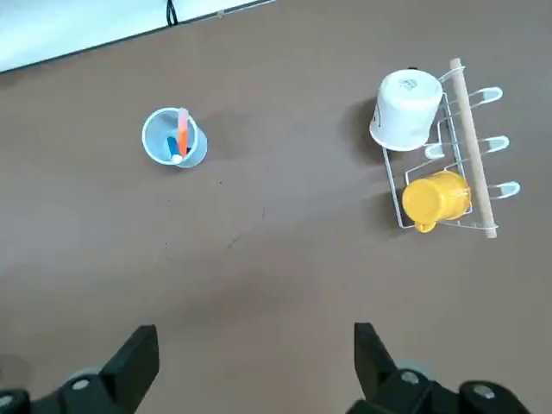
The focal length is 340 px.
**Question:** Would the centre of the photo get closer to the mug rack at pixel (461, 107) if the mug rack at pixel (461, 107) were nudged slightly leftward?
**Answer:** yes

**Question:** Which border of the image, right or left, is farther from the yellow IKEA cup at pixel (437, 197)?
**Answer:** left

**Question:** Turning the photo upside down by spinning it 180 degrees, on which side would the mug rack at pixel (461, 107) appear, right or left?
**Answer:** left

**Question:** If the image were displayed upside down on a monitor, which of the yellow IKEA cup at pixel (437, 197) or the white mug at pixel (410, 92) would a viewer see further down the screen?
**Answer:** the white mug

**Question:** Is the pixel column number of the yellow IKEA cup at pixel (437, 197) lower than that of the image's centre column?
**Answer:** no

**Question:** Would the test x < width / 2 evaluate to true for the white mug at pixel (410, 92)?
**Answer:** no

